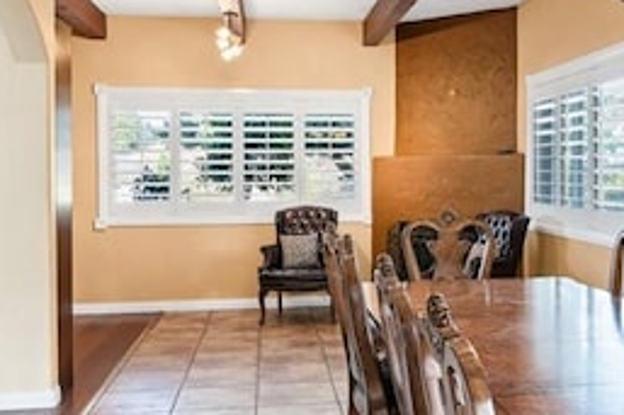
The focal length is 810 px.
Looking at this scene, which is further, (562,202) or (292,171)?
(292,171)

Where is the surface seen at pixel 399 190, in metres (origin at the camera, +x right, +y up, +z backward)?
(0.86, 0.17, -7.85)

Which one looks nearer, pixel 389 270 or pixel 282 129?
pixel 389 270

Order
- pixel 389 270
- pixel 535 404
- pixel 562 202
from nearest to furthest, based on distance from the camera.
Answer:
pixel 535 404 < pixel 389 270 < pixel 562 202

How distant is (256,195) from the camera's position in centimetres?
813

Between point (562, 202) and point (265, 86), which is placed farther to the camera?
point (265, 86)

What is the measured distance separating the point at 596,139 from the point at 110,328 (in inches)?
172

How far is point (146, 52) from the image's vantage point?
26.6 feet

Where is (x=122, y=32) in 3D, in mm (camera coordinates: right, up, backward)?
(-1686, 1629, -8095)

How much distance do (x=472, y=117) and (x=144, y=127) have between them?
10.1ft

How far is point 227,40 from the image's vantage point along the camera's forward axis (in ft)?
22.9

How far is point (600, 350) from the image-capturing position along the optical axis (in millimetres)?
2167

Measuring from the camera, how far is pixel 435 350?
1252 mm

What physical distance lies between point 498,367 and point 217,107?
636cm

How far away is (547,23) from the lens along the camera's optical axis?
20.8ft

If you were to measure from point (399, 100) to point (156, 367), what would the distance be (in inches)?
142

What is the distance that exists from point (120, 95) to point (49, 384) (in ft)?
12.3

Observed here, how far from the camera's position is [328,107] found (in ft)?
26.5

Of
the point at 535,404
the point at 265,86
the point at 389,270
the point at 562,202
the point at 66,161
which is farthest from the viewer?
the point at 265,86

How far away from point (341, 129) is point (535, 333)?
5741mm

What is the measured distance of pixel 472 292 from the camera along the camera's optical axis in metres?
3.35

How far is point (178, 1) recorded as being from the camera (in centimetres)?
728

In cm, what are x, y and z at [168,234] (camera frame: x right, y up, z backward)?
(-128, -25, -810)
